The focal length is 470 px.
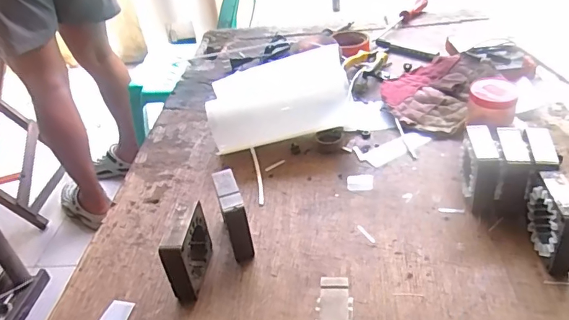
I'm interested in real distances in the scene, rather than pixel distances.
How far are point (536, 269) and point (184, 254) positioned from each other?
0.348m

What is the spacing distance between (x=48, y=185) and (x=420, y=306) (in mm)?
1539

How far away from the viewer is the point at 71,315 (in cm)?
48.5

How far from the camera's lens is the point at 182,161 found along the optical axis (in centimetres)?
68.1

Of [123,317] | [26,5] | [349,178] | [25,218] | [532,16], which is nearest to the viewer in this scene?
[123,317]

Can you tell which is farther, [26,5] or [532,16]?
[532,16]

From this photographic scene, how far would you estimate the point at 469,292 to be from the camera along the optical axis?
454 mm

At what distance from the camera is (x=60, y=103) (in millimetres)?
1370

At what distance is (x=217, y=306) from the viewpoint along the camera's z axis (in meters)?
0.475

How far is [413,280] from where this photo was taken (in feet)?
1.552

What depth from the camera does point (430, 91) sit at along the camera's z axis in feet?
2.332

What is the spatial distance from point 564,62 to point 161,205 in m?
2.564

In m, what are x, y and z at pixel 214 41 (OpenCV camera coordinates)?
(-0.164, -0.279, 1.091)

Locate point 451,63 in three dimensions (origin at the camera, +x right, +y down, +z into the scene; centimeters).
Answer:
(27.0, -15.6, 74.4)

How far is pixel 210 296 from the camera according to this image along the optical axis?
0.485m

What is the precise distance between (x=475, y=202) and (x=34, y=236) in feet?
5.010

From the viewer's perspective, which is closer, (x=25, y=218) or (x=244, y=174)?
(x=244, y=174)

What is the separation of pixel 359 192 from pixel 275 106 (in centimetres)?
18.5

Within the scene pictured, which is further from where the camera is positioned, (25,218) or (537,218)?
(25,218)

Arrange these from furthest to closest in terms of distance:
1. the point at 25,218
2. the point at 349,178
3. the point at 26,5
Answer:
the point at 25,218
the point at 26,5
the point at 349,178

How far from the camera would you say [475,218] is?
0.528 m

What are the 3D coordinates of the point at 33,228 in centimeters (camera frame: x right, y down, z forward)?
(-85.8, 23.4, 161.1)

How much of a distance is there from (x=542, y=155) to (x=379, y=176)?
0.192 metres
